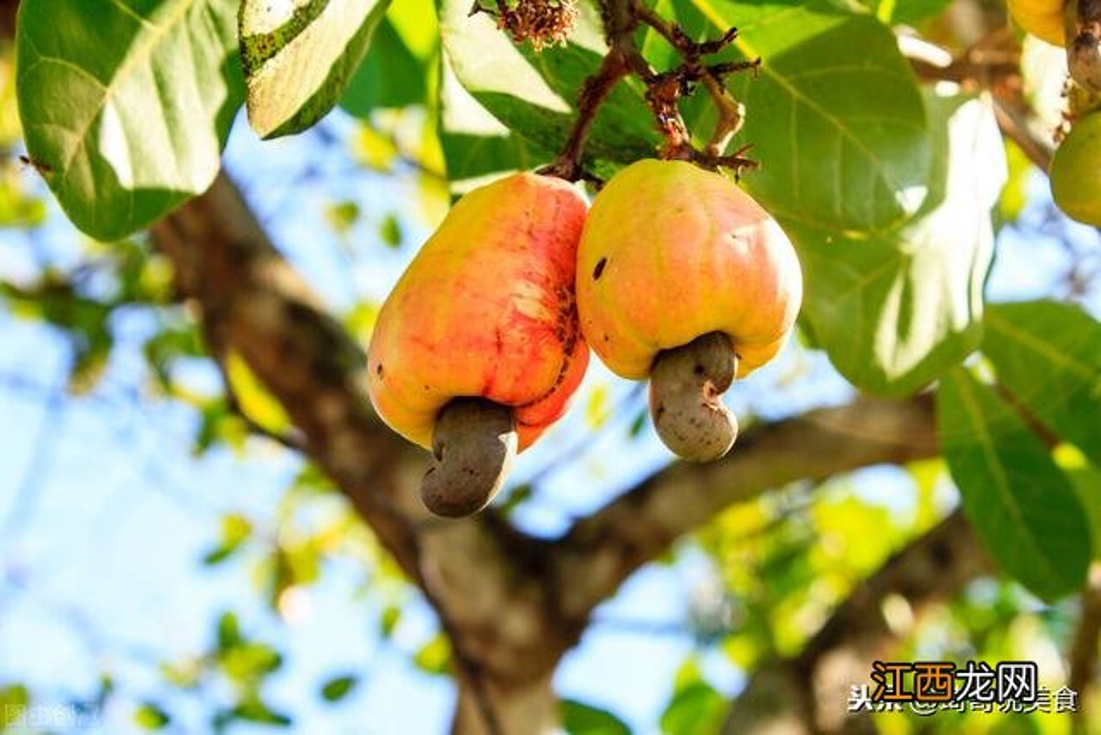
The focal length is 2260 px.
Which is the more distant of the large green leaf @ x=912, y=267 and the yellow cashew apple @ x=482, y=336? the large green leaf
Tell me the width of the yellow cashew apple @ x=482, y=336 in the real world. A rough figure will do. around 2 inches
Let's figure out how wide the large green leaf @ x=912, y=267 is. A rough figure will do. around 3 inches
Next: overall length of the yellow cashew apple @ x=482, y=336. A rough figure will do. around 4 inches
